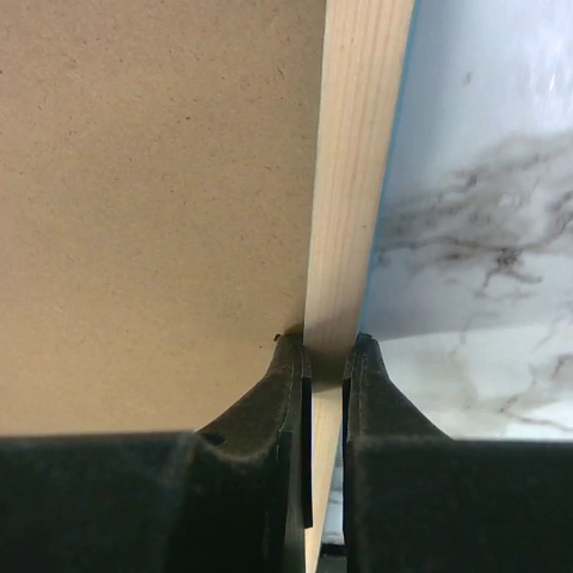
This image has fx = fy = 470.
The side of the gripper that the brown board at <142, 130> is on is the left.
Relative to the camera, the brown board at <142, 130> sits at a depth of 0.117 meters.
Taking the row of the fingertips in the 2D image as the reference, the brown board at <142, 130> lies above it.
